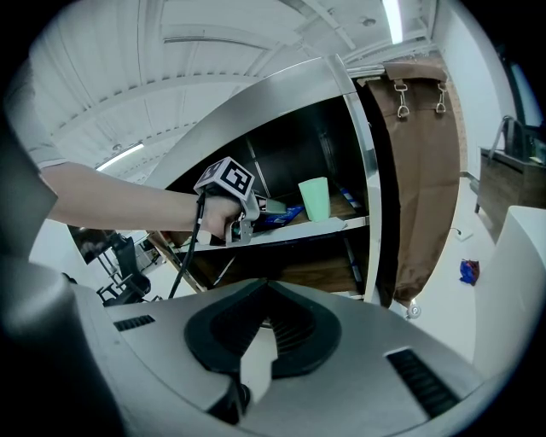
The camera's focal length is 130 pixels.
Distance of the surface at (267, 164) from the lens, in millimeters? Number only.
647
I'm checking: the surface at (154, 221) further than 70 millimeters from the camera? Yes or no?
yes
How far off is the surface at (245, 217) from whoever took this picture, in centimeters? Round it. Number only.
22
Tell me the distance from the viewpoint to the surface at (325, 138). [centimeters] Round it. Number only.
51
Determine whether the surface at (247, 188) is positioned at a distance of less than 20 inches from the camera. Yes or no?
yes
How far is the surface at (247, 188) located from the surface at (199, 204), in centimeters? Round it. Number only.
9
